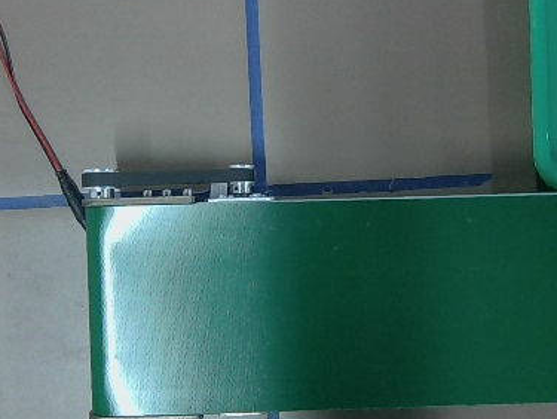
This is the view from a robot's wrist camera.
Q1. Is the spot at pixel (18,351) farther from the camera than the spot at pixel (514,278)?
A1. yes

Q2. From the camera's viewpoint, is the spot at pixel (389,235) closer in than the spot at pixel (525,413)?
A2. yes

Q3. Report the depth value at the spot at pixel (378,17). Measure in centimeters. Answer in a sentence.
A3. It's roughly 55.6 centimeters from the lens.

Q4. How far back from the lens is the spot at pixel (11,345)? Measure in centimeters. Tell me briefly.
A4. 56.0 centimeters from the camera.

